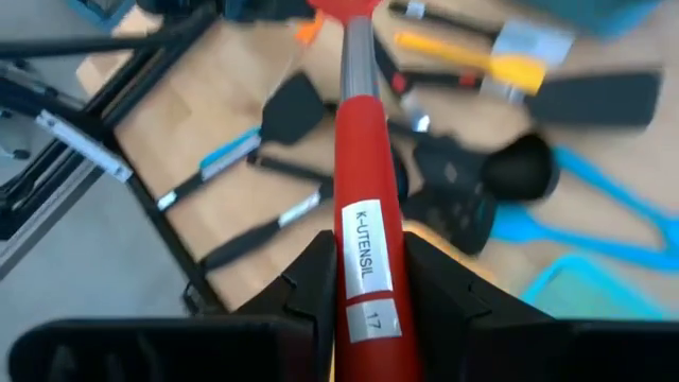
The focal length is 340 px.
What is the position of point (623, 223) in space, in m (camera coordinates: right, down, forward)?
(0.315, 0.038, 0.376)

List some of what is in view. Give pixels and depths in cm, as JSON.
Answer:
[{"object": "red handle", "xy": [361, 213], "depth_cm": 9.7}]

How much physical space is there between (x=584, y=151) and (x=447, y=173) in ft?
0.517

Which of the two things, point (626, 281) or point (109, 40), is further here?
point (109, 40)

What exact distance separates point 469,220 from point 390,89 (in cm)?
18.8

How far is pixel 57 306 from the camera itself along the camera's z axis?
161.1 centimetres

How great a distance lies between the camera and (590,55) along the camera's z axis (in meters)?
0.422

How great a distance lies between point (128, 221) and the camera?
1580 millimetres

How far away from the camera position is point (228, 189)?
0.533 m

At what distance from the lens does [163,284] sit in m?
1.457

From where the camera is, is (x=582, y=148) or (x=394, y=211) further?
(x=582, y=148)

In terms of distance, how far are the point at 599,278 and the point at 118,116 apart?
2.526ft

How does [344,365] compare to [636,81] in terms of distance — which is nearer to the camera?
[344,365]

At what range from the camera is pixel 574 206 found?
0.393 m

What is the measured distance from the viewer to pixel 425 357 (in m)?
0.081

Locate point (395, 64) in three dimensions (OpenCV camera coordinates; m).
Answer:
(0.073, -0.160, 0.440)

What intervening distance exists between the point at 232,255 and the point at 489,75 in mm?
427

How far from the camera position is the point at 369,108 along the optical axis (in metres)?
0.130
